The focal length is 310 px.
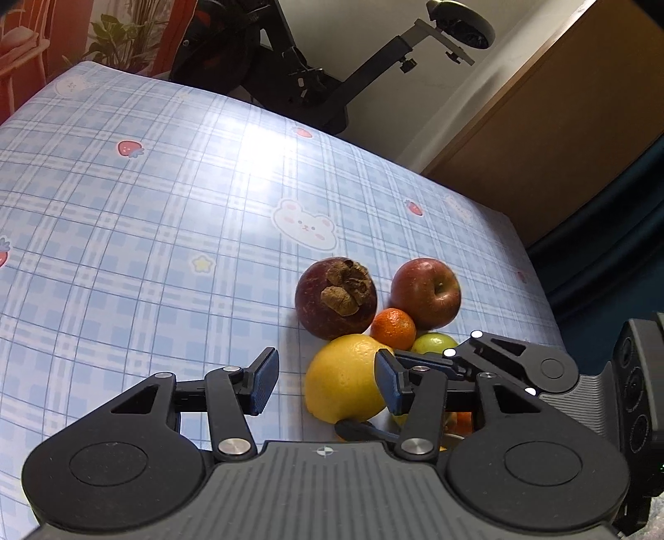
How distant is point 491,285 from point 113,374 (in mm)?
449

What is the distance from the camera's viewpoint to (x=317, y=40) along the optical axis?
0.941 m

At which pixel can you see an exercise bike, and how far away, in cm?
[291,62], 63.0 cm

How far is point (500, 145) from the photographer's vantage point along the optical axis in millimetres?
519

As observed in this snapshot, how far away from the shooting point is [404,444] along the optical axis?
60mm

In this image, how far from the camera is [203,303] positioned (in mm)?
197

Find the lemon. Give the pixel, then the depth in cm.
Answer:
[345,378], 16.9 cm

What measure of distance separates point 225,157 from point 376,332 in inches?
8.57

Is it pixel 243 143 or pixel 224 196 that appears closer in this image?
pixel 224 196

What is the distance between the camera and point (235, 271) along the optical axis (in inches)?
8.76

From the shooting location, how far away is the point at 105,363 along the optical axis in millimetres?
145

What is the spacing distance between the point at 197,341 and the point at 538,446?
186 millimetres

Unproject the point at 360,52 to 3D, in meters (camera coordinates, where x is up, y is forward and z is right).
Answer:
(0.873, 0.951, 0.121)

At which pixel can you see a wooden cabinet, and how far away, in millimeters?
(560, 125), 429 millimeters

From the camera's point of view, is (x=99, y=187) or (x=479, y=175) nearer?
(x=99, y=187)

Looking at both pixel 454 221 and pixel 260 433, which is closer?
pixel 260 433

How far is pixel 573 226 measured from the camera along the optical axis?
21.40 inches

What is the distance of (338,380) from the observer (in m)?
0.169

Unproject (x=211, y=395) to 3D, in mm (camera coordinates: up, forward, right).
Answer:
(-33, 80, -34)

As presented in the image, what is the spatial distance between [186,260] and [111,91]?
0.860 ft
